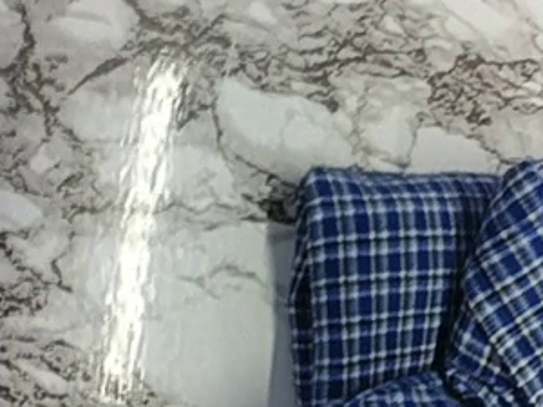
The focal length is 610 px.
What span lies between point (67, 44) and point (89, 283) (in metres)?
0.056

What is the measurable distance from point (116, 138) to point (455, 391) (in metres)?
0.098

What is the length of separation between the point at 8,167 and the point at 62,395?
52mm

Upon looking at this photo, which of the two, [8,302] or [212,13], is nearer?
[8,302]

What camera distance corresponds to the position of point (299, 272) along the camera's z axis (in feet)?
0.480

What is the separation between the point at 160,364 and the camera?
0.138 metres

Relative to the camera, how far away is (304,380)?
0.471 feet

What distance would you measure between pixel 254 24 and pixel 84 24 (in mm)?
44

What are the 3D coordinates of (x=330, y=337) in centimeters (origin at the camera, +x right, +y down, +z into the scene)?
(1.3, 3.0, 13.3)

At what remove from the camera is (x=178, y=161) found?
0.477 feet

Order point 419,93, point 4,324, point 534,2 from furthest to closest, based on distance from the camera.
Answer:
point 534,2, point 419,93, point 4,324

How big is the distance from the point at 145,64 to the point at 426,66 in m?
0.084

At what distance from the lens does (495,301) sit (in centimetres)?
13.3

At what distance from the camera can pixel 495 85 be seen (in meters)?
0.187

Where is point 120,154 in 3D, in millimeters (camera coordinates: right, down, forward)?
(-35, -11, 140)

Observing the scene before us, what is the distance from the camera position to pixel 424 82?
0.576 feet

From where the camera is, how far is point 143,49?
0.475ft

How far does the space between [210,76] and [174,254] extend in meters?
0.045

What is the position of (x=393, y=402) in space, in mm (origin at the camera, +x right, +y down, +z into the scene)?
(25, 42, 123)

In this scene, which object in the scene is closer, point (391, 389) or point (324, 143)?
point (391, 389)

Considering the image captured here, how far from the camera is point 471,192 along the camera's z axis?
14.7cm

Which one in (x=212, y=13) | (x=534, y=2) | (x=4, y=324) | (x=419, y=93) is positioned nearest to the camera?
(x=4, y=324)
